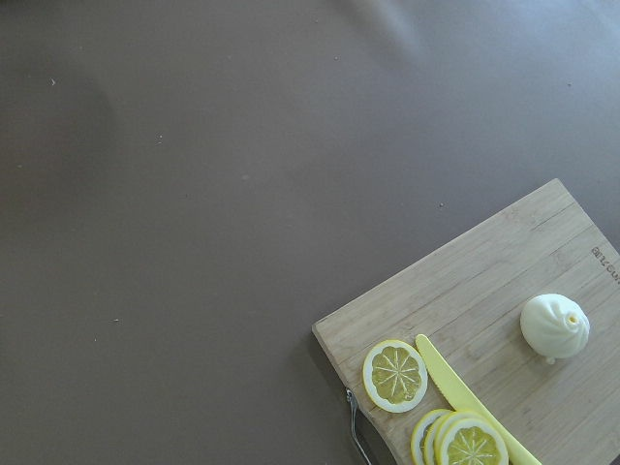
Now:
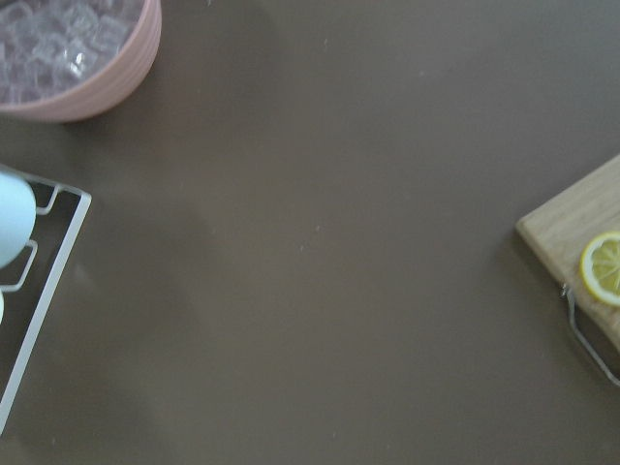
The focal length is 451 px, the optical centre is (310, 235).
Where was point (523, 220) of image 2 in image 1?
[318, 323]
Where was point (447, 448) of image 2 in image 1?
out of view
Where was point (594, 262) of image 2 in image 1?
[374, 368]
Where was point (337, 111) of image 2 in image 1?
[158, 202]
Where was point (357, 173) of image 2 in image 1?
[167, 263]
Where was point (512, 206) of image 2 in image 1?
[311, 309]
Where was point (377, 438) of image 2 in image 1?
out of view
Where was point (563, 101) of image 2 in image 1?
[365, 219]
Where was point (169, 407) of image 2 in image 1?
out of view
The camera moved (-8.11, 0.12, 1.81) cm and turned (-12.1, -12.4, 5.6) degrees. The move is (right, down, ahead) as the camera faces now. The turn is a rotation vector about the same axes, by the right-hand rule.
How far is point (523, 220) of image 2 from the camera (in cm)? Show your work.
Same point in image 1: (318, 323)
Lens distortion: small
Corrected for the turn = (318, 323) rotated by (12.1, 12.4, -5.6) degrees = (421, 222)
Shift in x = 421 − 523 = -102 px
Pixels from centre = 421 − 310 = 111 px
Depth = (focal length × move right − pixels from centre × move ahead) ÷ shift = (451 × (-8.11) − 111 × 1.81) ÷ (-102) = (-3657.61 − 200.91) ÷ (-102) = -3858.52 ÷ (-102) = 37.8 cm
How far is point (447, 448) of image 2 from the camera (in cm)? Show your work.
Same point in image 1: out of view, so can't triangulate
Estimated depth ≈ 35.7 cm
